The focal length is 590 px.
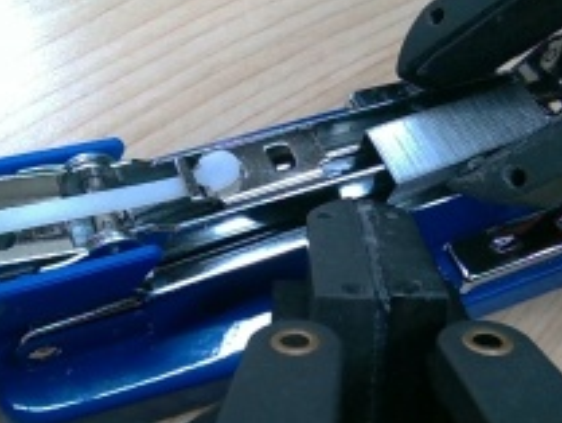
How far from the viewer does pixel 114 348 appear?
0.100 metres

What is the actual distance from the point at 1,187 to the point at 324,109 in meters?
0.089

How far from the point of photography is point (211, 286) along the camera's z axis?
10.2cm

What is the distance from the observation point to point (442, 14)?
112 mm

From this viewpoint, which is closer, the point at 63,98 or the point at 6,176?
the point at 6,176

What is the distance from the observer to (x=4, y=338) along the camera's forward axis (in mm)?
97

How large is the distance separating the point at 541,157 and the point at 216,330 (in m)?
0.064

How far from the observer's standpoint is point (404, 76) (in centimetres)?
11.6

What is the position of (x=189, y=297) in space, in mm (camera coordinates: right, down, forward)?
(-16, 15, 101)

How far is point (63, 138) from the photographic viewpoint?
14.2 centimetres

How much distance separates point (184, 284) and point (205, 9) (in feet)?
0.352

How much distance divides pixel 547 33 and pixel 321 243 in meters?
0.074

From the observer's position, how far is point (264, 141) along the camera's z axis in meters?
0.104

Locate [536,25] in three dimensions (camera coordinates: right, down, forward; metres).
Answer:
(0.050, -0.036, 0.114)

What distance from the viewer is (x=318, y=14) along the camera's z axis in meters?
0.182

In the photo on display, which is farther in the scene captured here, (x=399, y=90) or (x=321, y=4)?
(x=321, y=4)

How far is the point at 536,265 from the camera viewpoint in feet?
0.386

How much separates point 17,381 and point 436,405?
0.068 m

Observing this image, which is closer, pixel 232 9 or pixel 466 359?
pixel 466 359

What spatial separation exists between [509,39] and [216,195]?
6.6cm

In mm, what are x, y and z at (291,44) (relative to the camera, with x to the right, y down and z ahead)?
(3, -48, 172)

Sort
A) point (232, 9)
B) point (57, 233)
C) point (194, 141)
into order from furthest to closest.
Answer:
point (232, 9)
point (194, 141)
point (57, 233)

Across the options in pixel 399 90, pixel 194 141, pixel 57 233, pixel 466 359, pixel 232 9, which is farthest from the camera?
pixel 232 9
